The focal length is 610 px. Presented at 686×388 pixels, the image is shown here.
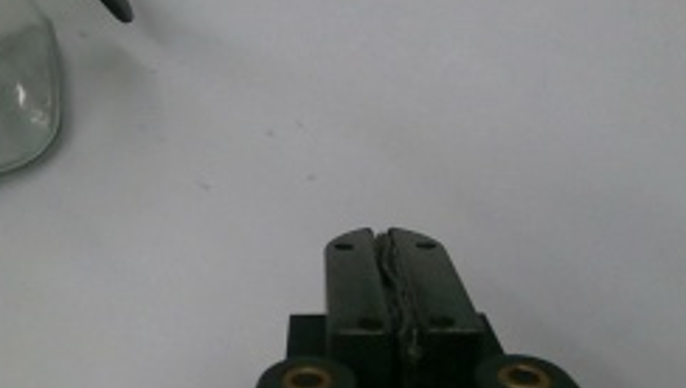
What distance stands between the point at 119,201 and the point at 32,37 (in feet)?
0.280

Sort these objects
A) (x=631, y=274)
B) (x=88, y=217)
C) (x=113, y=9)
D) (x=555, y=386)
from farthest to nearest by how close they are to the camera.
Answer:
(x=113, y=9) → (x=88, y=217) → (x=631, y=274) → (x=555, y=386)

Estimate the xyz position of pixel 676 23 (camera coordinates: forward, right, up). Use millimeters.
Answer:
(203, 107, 55)

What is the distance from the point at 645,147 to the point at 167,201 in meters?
0.146

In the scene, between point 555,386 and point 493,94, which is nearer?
point 555,386

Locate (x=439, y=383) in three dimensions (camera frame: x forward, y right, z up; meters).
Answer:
(0.075, 0.012, -0.024)

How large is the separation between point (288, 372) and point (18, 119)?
18.3 cm

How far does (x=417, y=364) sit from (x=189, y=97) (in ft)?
0.519

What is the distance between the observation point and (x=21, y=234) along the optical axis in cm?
19.2

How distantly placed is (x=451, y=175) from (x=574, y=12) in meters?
0.074

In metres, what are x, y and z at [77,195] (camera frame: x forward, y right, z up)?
(0.197, -0.086, -0.001)

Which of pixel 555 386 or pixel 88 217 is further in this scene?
pixel 88 217

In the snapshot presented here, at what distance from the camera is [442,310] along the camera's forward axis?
0.080 meters

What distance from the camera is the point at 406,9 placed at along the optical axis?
217 millimetres

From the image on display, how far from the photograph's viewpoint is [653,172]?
18.0 cm

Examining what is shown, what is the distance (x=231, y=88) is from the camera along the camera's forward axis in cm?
21.0

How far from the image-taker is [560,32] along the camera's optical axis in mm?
206

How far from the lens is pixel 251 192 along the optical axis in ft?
0.625

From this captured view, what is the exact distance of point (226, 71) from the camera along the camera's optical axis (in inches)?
8.41

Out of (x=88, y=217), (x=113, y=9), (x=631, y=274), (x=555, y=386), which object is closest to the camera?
(x=555, y=386)

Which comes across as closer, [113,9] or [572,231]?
[572,231]

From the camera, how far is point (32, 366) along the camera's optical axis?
17.2 centimetres

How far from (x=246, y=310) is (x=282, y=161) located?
0.162 feet
